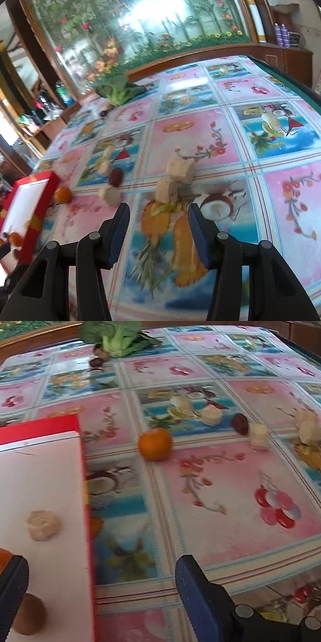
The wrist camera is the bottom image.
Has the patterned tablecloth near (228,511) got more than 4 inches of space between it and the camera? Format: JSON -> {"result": true}
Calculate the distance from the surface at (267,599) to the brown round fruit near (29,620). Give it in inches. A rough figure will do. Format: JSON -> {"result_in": 6}
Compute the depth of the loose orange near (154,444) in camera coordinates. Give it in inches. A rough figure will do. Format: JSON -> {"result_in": 9}
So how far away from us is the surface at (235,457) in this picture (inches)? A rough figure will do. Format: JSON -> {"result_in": 9}
